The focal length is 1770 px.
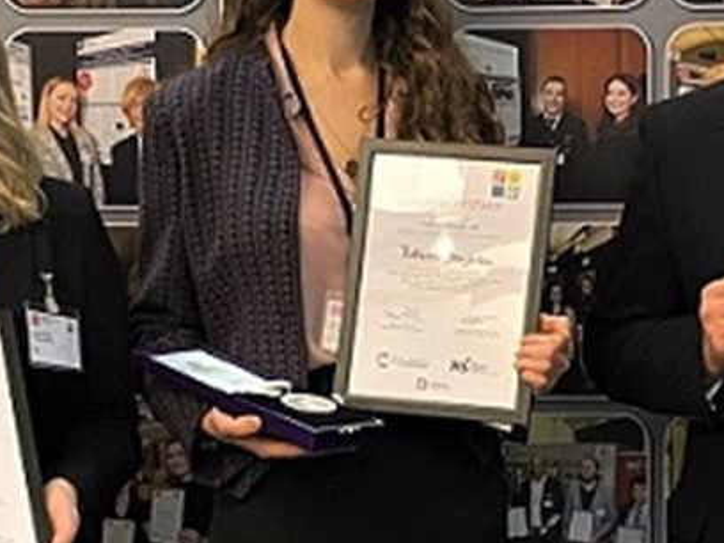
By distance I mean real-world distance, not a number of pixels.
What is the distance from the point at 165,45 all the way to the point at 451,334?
1.01 metres

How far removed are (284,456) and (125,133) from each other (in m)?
0.94

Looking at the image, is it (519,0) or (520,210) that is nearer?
(520,210)

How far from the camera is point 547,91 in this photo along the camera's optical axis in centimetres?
310

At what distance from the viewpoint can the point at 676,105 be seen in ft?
7.74

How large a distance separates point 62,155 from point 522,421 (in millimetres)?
1167

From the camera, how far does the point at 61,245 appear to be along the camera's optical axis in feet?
7.98

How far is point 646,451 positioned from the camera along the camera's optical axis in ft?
10.5

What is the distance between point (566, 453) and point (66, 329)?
1140 millimetres

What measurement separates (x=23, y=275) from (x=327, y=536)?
0.56 meters

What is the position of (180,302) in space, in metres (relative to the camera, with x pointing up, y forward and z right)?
(-0.04, 2.58, -0.26)

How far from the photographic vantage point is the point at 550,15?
121 inches

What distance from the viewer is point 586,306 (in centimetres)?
309

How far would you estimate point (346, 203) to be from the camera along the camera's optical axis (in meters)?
2.54

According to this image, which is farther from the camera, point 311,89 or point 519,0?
point 519,0

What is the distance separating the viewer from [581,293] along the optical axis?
3.11 m

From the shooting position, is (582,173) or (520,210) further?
(582,173)

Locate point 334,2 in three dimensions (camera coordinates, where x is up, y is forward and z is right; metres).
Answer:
(0.39, 2.53, -0.04)

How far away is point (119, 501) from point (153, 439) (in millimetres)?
139

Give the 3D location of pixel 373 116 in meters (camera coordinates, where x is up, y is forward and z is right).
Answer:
(0.23, 2.57, 0.02)

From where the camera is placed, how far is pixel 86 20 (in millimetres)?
3172
